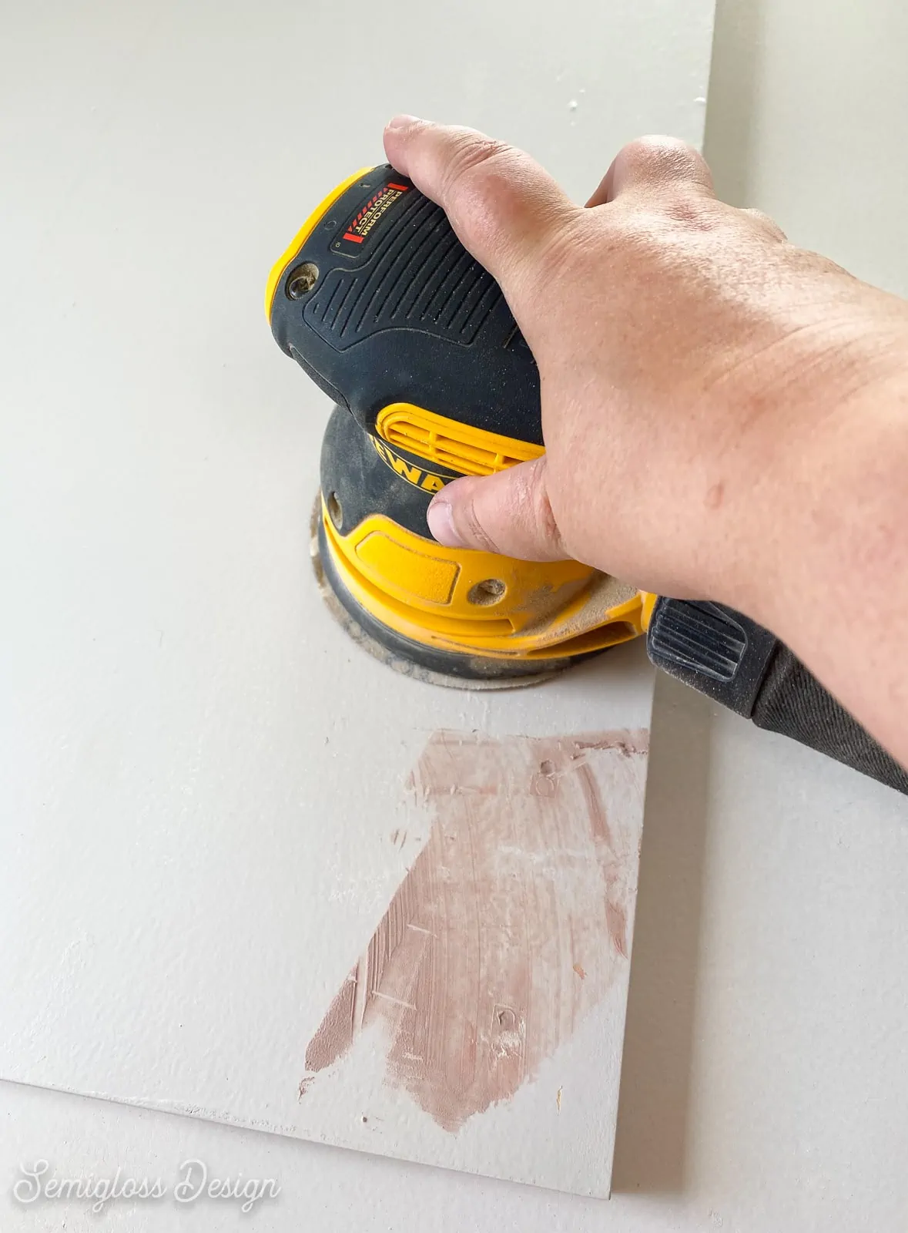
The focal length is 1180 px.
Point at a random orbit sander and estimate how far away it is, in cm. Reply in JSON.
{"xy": [425, 435], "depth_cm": 35.5}
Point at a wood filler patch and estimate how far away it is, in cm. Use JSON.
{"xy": [500, 916], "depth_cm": 42.3}
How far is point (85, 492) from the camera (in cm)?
50.4
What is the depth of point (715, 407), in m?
0.272
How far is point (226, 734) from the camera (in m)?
0.458
